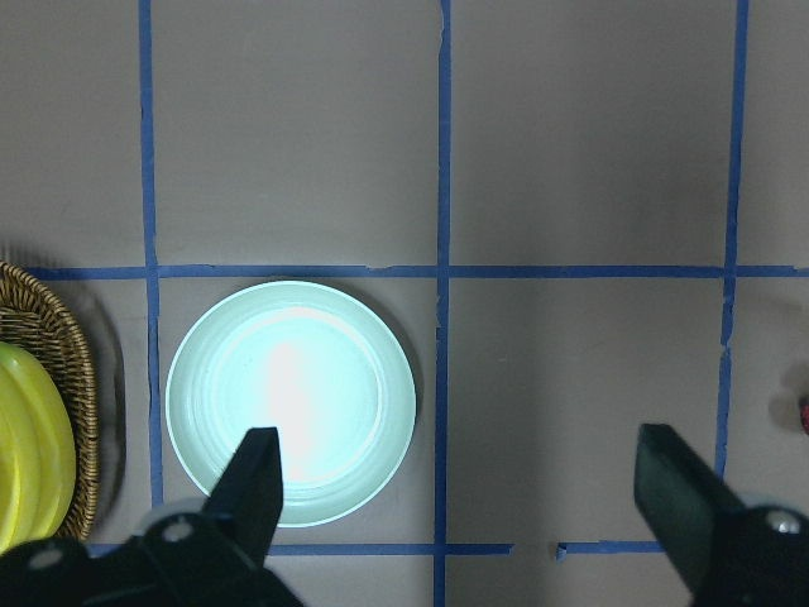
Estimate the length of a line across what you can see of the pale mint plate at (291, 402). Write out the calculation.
True size ≈ 20.1 cm
Edges: (177, 348), (405, 453)
Size in pixels = √((405 - 177)² + (453 - 348)²) = 251 px
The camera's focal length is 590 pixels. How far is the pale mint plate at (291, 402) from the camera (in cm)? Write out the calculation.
Depth = focal length × true size / size in pixels = 590 × 20.1 / 251 = 47.2 cm
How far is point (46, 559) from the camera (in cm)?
9.3
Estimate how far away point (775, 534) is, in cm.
9.9
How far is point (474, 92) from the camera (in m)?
0.477
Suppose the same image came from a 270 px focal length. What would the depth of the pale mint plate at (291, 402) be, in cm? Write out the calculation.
Depth = focal length × true size / size in pixels = 270 × 20.1 / 251 = 21.6 cm
